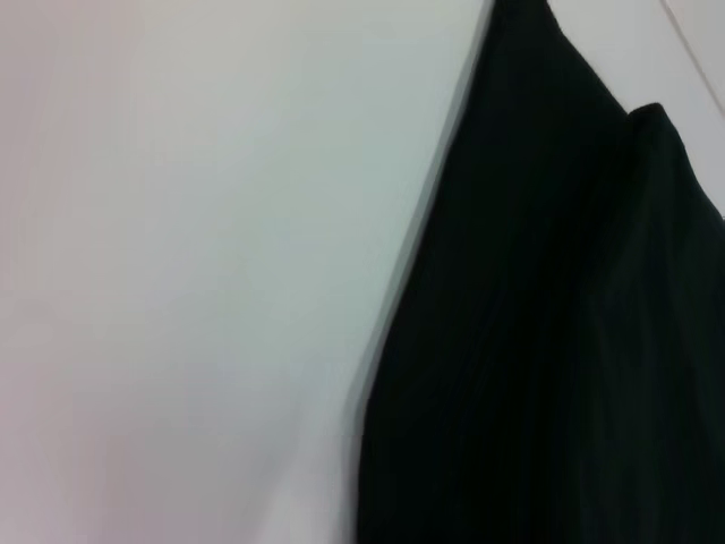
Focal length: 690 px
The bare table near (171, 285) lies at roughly 14.6 cm from the camera.
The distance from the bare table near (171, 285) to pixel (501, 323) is 10.7 cm.
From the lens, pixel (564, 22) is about 26.1 cm away.
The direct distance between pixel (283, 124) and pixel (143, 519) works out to 9.5 cm.
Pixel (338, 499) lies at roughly 17.3 cm from the camera.
